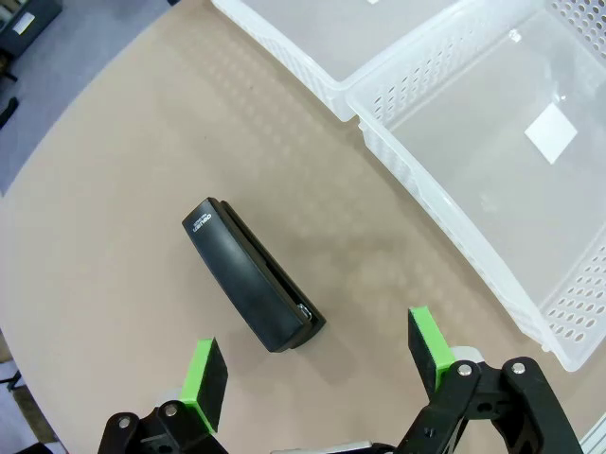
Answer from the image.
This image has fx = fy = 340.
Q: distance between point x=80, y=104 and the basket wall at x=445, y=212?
Best guess: 366 mm.

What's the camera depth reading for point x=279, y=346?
Estimated at 191 mm.

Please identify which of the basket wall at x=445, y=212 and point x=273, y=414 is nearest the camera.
The basket wall at x=445, y=212, by the look of it.

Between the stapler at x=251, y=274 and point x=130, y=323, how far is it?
It comes to 141 mm.

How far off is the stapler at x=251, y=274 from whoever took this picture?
It's 205 mm away.

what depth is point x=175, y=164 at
Its depth is about 272 mm.

